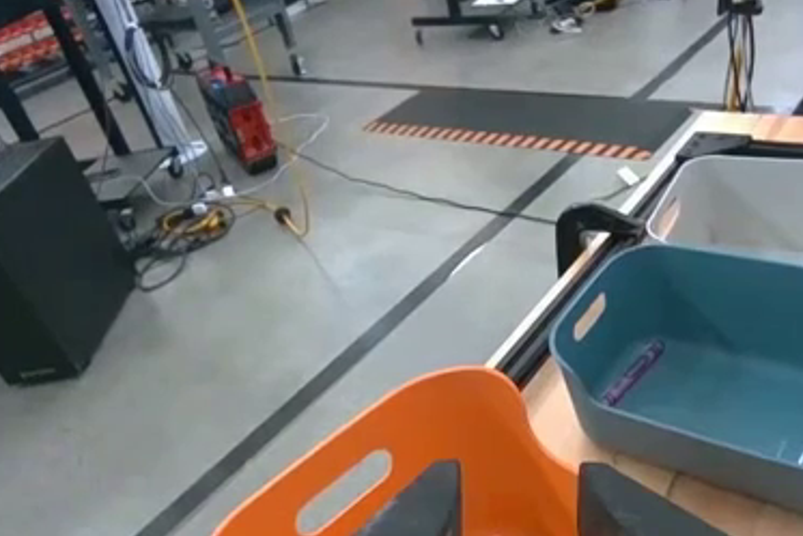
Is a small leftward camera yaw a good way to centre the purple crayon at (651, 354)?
no
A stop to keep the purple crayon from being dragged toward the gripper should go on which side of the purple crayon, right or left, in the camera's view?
left
